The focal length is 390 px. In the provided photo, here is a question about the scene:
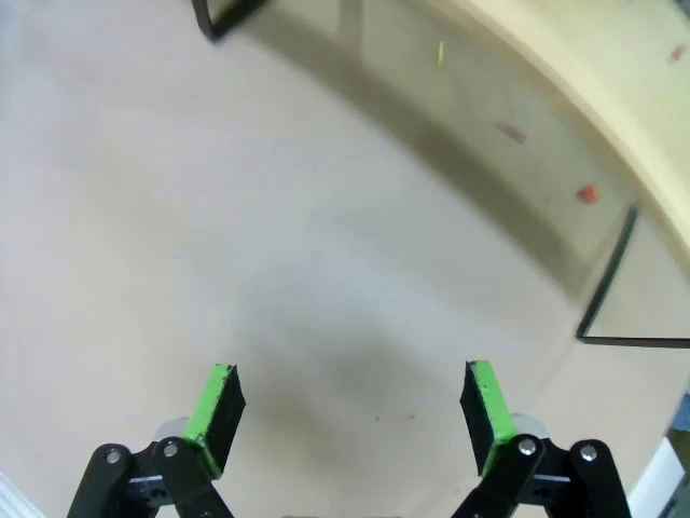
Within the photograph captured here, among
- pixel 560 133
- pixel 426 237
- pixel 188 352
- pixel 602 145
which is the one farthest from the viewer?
pixel 560 133

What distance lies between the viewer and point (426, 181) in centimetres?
28.3

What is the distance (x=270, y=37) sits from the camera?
0.277 metres

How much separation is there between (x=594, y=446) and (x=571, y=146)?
31.0 centimetres

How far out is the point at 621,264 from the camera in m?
0.302

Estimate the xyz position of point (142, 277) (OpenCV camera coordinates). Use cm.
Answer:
(-14.4, 0.9, 25.1)

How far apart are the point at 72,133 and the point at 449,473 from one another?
40.6cm

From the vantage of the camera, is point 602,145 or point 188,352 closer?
point 602,145

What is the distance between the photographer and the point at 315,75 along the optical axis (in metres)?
0.279

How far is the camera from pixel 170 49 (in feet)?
0.873

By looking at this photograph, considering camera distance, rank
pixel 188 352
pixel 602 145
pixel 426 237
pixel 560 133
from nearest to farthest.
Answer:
pixel 602 145
pixel 188 352
pixel 426 237
pixel 560 133

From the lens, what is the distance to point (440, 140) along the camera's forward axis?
28.7 centimetres

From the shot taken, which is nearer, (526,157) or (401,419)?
(401,419)

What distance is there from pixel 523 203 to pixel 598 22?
0.574ft

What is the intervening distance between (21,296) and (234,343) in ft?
0.619

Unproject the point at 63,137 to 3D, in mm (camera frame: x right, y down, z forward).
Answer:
(-233, -105, 249)

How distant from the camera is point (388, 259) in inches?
10.79

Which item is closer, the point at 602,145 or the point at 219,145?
the point at 602,145

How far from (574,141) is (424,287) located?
0.207 metres

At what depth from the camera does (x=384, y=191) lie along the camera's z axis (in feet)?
0.911

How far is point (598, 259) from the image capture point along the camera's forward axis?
0.299 meters

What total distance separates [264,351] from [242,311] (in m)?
0.031

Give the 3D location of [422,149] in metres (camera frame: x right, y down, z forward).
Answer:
(0.058, -0.088, 0.285)
